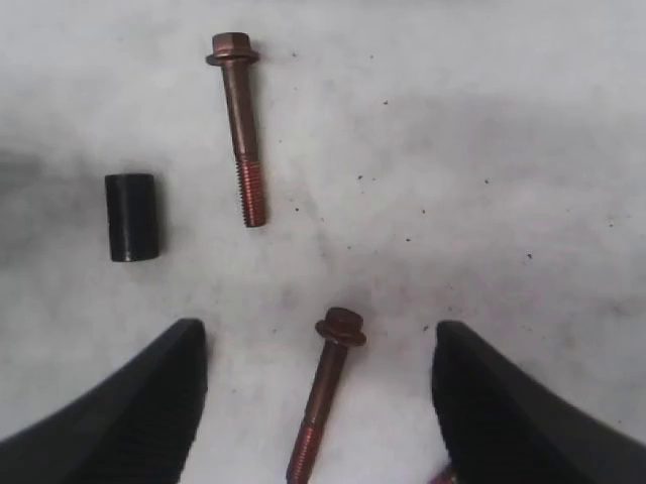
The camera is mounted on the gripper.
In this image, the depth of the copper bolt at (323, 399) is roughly 197 mm.
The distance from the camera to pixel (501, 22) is 198 mm.
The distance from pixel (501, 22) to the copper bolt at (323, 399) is 165 mm.
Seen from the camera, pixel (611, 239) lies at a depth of 199 mm.
